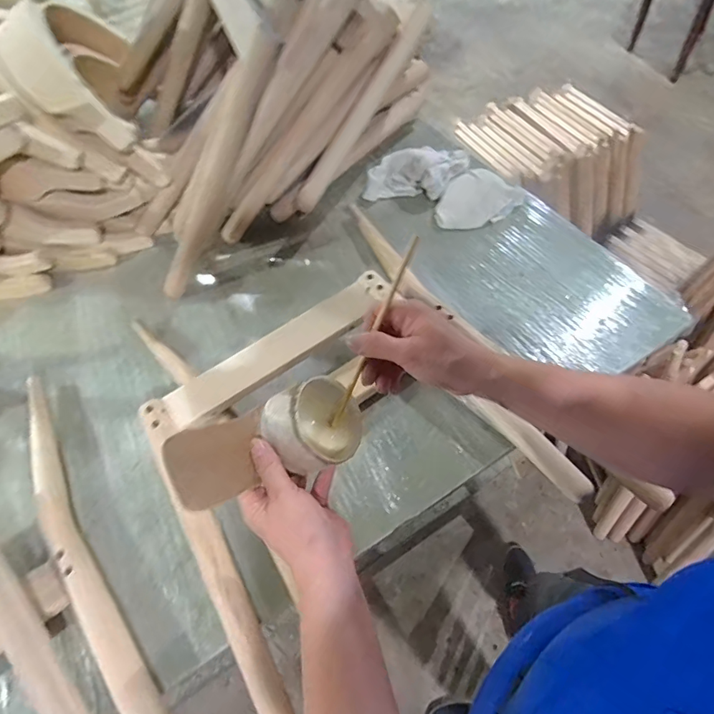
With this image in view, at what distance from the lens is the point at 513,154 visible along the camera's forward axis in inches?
60.09

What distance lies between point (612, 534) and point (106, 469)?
1.237 m

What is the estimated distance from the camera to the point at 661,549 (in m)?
1.171

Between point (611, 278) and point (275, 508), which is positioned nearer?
point (275, 508)

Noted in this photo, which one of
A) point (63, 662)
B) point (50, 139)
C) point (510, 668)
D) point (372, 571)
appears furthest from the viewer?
point (372, 571)

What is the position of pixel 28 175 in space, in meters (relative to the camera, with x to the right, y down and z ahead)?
(-0.494, -0.273, 0.739)

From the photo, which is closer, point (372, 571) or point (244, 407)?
point (244, 407)

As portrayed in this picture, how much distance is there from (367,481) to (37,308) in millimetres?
665

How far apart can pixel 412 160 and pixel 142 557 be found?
2.569 feet

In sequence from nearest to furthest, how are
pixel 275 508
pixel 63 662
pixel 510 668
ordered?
pixel 275 508, pixel 510 668, pixel 63 662

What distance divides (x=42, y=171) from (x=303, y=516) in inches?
27.89

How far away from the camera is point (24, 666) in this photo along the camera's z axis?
488 mm

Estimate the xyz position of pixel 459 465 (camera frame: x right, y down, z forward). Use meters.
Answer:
(0.137, 0.145, 0.595)

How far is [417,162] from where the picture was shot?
0.872 metres

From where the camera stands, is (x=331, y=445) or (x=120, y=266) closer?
(x=331, y=445)

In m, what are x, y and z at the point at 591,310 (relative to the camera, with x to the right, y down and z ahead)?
(0.368, -0.071, 0.699)

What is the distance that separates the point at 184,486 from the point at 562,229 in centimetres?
73.5

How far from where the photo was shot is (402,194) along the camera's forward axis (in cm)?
88.3

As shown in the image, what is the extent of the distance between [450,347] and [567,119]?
62.79 inches

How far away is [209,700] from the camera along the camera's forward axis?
1148mm

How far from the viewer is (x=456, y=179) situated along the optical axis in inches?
32.75

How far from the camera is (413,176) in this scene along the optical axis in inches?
34.67

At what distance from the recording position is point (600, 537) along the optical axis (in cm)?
121.6
